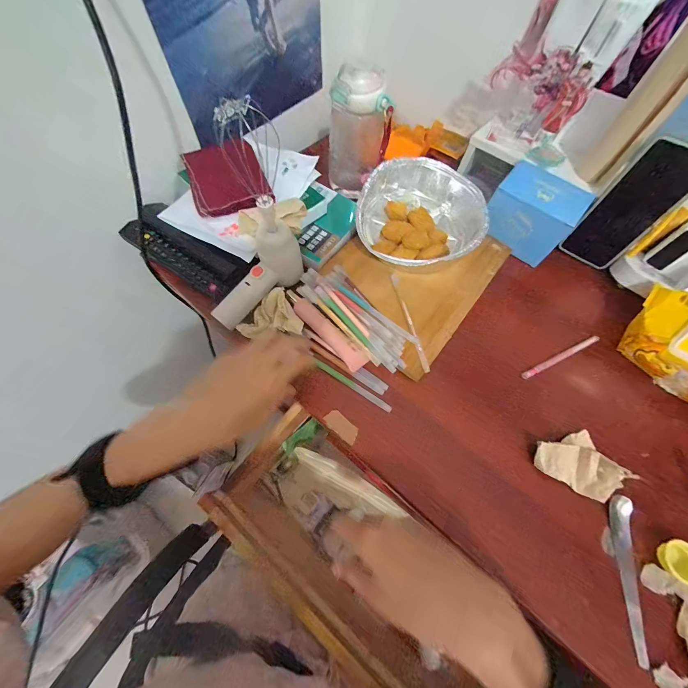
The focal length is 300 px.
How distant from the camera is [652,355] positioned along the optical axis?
0.384 m

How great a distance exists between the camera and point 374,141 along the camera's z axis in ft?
1.444

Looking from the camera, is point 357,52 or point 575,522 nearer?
point 575,522

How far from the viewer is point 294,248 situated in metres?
0.387

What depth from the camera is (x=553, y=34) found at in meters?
0.399

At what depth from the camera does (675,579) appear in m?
0.297

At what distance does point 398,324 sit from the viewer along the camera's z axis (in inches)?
16.04

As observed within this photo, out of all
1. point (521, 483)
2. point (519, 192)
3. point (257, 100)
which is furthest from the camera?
point (257, 100)

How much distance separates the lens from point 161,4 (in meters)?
0.326

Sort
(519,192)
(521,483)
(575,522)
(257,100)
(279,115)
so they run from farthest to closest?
(279,115)
(257,100)
(519,192)
(521,483)
(575,522)

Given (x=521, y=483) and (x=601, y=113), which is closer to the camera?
(x=521, y=483)

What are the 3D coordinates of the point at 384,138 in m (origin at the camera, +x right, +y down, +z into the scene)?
(0.060, -0.303, 0.439)

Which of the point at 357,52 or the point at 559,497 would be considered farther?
the point at 357,52

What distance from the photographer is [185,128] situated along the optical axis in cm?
42.1

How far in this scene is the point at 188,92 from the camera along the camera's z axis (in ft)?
1.307

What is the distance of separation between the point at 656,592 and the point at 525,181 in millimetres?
509

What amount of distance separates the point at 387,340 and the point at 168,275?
0.332 metres

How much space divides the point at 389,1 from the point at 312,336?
0.531m

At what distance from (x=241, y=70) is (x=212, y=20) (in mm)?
64

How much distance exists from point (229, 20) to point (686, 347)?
743mm

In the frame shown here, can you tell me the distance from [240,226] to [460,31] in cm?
49.4

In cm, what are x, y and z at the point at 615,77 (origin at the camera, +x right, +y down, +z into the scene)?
(37.4, -36.6, 40.7)

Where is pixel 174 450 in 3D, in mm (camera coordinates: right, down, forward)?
(-142, 89, 249)
